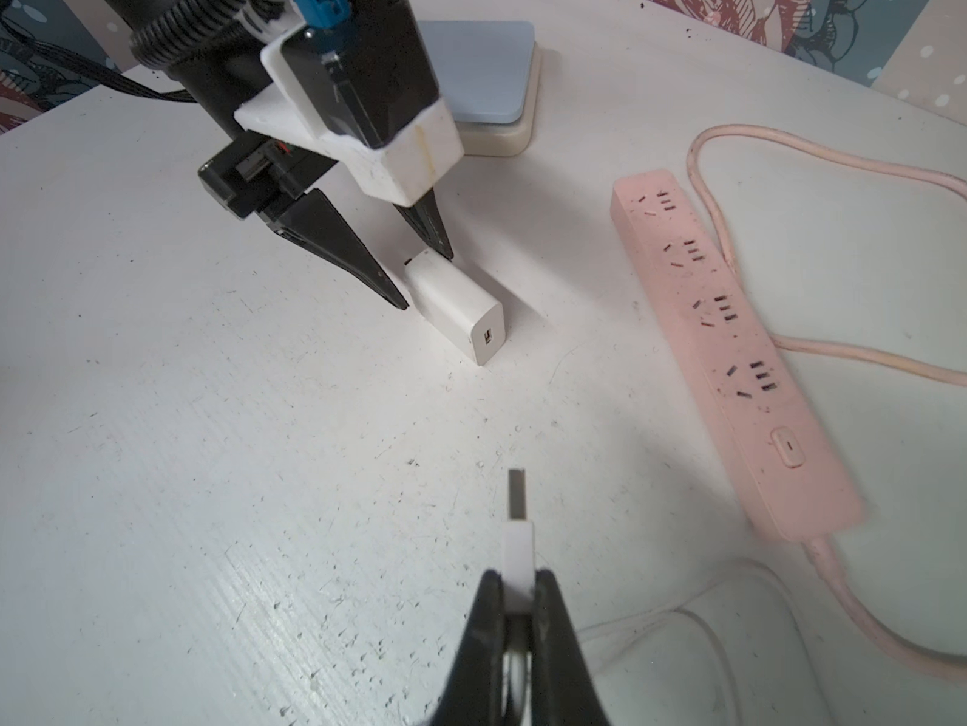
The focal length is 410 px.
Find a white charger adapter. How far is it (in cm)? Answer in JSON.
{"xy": [464, 314], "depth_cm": 23.4}
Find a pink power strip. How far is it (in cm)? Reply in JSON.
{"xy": [737, 356], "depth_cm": 22.6}
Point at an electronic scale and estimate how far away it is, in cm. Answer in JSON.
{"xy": [484, 73], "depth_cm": 34.1}
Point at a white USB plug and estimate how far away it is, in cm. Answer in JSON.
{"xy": [519, 522], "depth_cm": 9.8}
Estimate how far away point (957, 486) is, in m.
0.217
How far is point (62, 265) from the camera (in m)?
0.316
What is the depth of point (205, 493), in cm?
23.5
